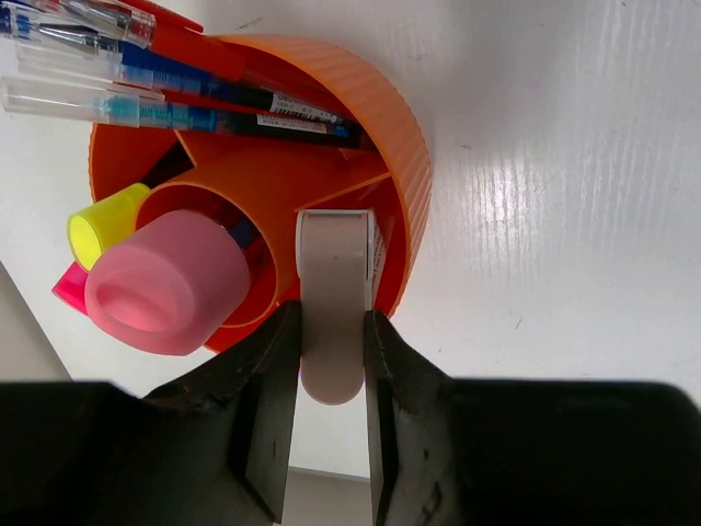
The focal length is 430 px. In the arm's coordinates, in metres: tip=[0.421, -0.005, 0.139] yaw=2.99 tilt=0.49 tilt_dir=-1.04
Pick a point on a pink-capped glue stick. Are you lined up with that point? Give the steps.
Pink-capped glue stick: at (169, 284)
Where the gripper would land: (333, 315)
Offset right in the picture ≈ -0.041 m
Offset up in the picture ≈ 0.020 m
Picture right, in the arm's axes = (cos(yaw), sin(yaw)) = (cos(2.99), sin(2.99)) = (-0.989, 0.151)
Picture up, in the arm's axes = (-sin(yaw), cos(yaw)) = (-0.151, -0.989)
Move = offset right × picture right + offset up × picture up = -0.041 × (-0.989, 0.151) + 0.020 × (-0.151, -0.989) = (0.038, -0.026) m
Goal = tip + move = (0.421, -0.005) + (0.038, -0.026) = (0.459, -0.031) m
Distance to move = √(0.038² + (-0.026)²) = 0.046 m
Lined up (within 0.02 m)? 0.046 ≥ 0.02, so no
